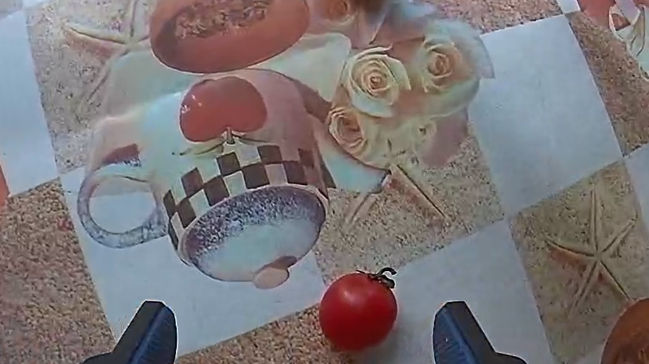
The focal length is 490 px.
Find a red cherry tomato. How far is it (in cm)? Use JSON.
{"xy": [359, 304], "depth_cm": 12.9}
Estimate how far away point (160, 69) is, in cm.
14.8
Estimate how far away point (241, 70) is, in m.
0.152
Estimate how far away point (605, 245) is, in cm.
16.1
